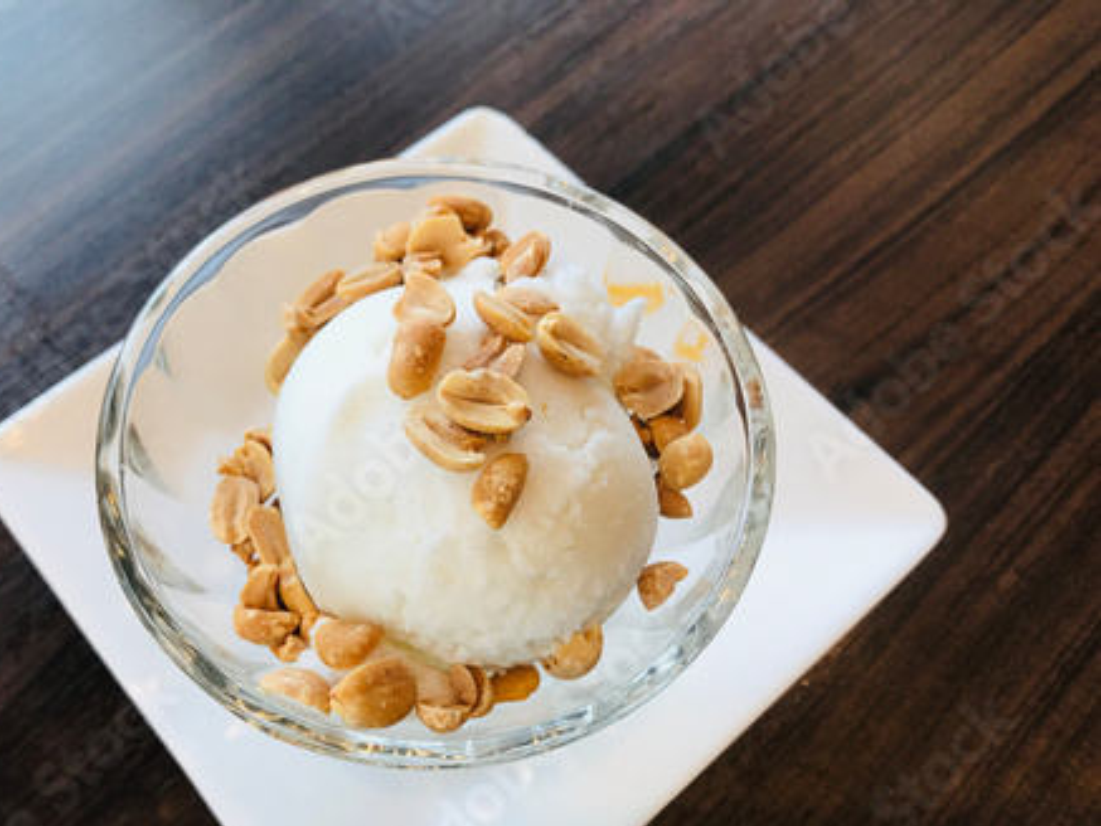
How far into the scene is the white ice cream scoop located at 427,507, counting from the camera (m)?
0.284 m or so.
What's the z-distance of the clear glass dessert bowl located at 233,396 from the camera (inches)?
I'd say 13.2 in.
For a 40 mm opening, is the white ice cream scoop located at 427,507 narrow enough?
no
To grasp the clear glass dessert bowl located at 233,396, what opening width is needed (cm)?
10.5 cm
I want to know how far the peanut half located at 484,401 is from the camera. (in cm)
That's 28.1 cm.
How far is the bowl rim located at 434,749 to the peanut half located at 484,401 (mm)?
Best guess: 55 mm.
